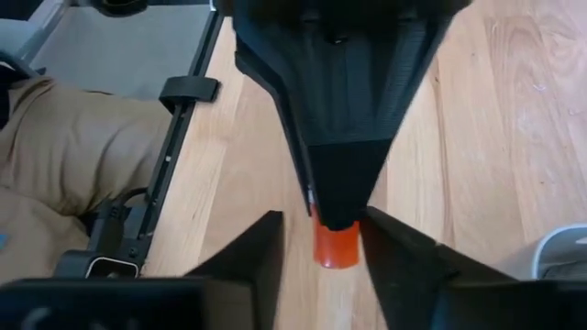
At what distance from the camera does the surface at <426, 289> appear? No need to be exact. Around 63 mm.
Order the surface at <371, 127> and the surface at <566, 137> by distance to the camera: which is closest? The surface at <371, 127>.
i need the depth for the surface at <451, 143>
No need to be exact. Around 244 mm.
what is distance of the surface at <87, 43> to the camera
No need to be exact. Around 1654 mm.
